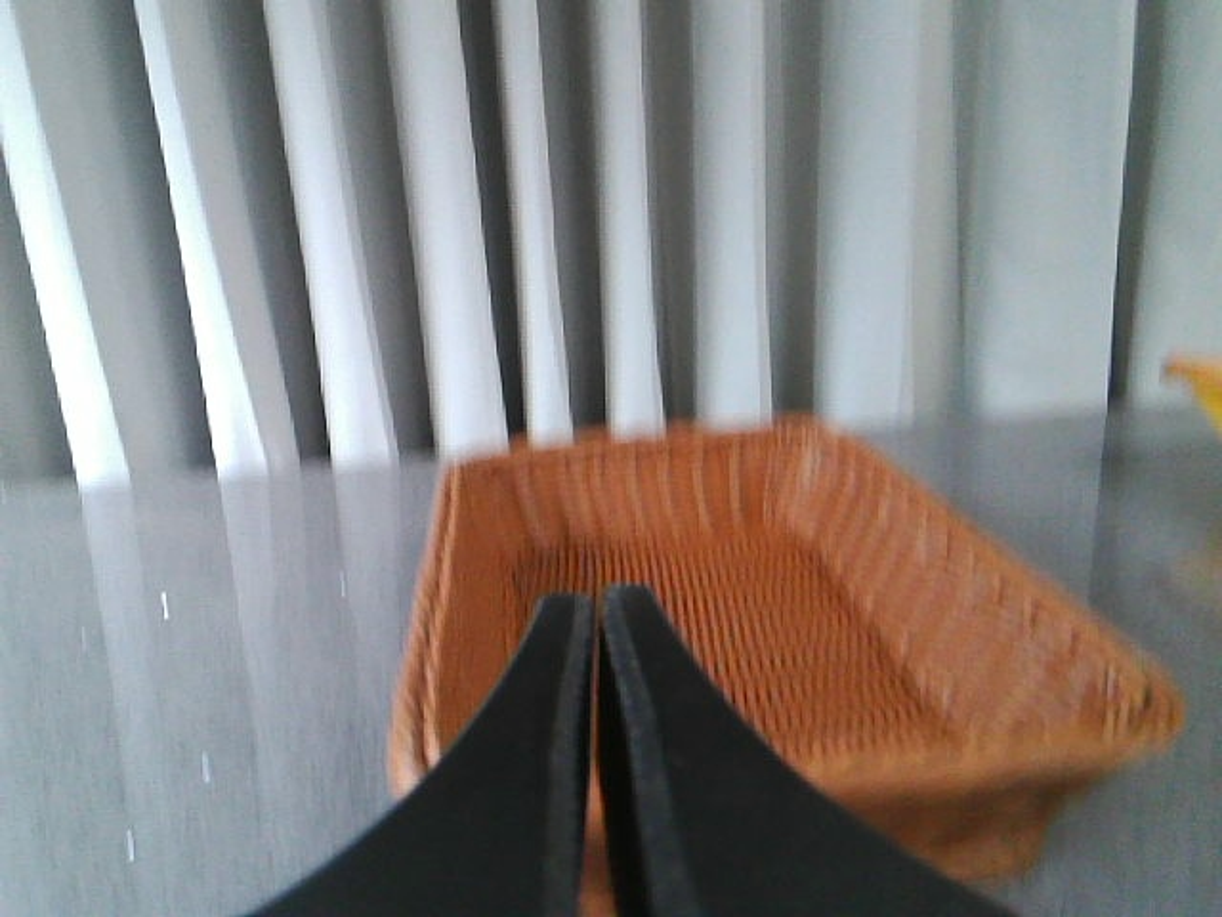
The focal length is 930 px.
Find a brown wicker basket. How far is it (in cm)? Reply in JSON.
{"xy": [919, 673], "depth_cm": 39.4}
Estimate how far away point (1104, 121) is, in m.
0.726
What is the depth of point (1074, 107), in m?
0.725
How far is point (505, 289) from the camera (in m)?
0.770
